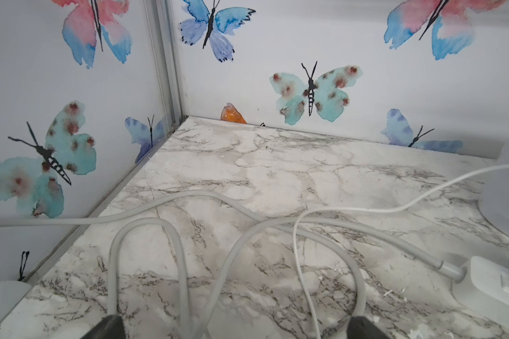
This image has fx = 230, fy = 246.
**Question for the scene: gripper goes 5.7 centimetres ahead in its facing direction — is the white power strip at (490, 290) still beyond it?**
Yes.

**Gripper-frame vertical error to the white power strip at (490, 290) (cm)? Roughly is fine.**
Down: 7 centimetres.

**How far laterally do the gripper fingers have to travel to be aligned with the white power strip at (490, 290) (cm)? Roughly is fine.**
Right: 22 centimetres.

